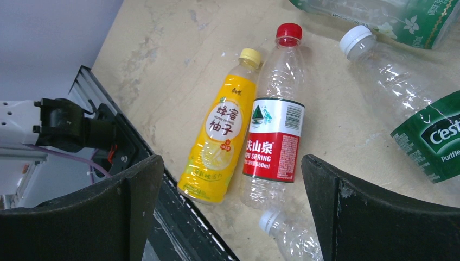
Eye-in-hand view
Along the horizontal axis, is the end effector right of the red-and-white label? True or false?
false
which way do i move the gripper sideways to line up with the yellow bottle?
left
